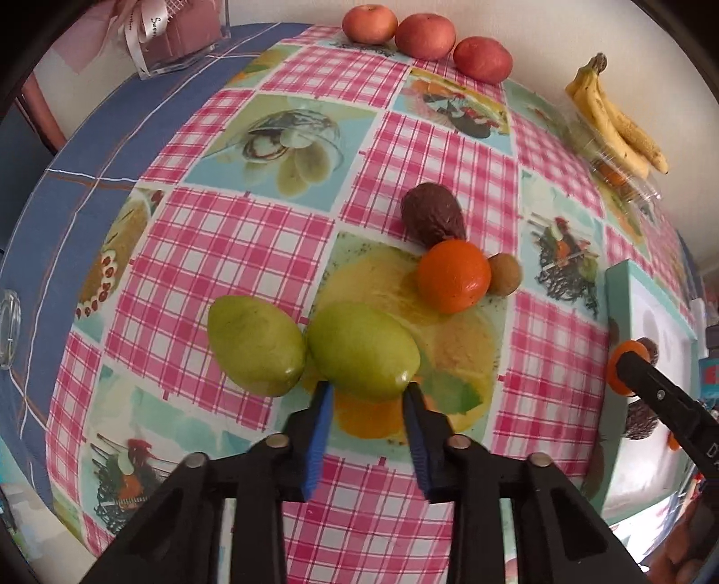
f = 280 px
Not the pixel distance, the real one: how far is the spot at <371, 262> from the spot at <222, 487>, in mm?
130 mm
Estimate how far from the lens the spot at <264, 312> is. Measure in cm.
10.7 cm
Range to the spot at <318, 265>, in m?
0.148 m
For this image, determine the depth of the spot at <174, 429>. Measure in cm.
11.6 cm
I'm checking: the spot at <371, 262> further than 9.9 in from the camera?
nope
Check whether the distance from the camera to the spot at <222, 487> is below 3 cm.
nope
